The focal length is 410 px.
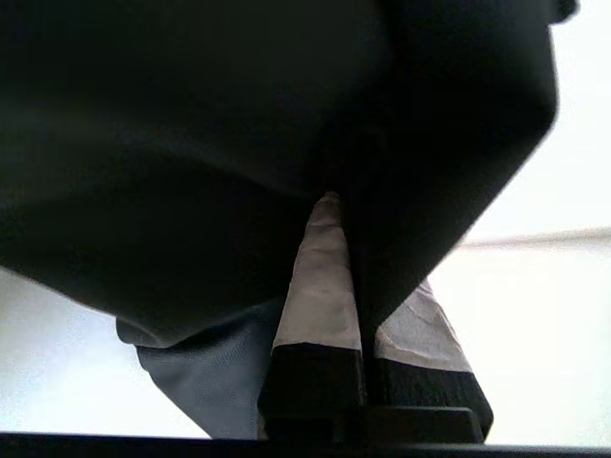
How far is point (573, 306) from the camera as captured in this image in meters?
0.51

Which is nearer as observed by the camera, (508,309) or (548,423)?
(548,423)

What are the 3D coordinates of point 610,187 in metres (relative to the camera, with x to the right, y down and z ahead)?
(0.391, -0.054, 0.515)

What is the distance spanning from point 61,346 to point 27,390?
0.244 ft

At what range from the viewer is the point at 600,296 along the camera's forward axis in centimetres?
50.9

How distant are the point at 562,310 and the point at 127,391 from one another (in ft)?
2.15

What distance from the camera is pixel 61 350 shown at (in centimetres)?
65.0

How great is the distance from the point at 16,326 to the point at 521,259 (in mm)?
747

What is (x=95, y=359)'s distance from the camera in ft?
2.27

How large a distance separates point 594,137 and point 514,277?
20.8 cm

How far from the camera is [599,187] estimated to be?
518 millimetres

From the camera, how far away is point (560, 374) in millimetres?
452

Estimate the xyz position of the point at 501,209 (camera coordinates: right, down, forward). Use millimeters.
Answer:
(275, -27, 568)

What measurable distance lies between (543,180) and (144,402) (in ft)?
2.20

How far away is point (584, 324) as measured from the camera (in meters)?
0.49

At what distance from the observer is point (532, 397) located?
44.7 centimetres

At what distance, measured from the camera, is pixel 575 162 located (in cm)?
50.5

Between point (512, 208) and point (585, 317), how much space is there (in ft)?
0.54

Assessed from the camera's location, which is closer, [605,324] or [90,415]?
[605,324]

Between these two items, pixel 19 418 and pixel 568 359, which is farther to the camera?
pixel 19 418

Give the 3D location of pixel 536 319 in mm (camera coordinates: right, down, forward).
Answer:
(294, 116, 514)
